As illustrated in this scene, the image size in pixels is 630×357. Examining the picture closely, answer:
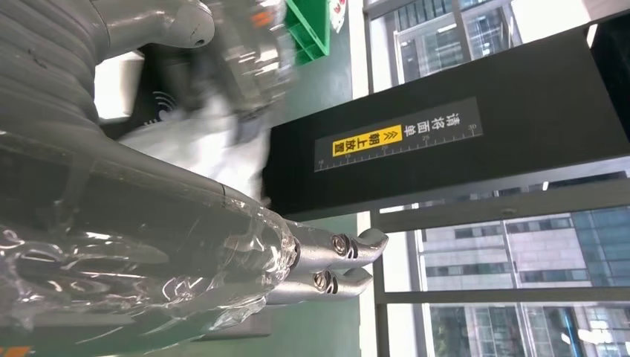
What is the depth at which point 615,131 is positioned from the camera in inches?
11.09

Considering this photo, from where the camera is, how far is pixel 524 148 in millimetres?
312

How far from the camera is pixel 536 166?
0.990 feet

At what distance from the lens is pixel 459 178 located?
333 mm

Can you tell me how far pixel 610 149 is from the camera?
279 millimetres
